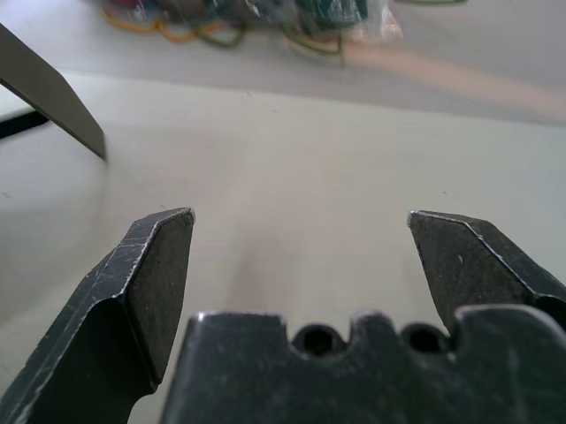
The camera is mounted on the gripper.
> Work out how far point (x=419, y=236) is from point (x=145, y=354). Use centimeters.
7.7
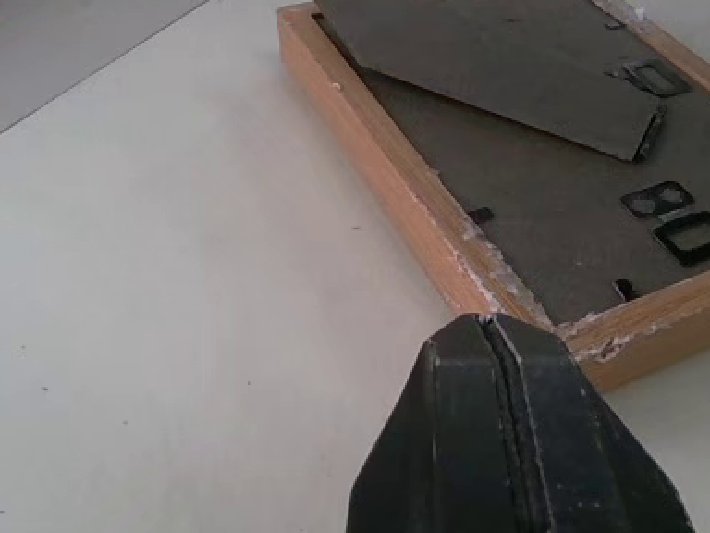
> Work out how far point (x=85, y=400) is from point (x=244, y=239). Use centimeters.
6.2
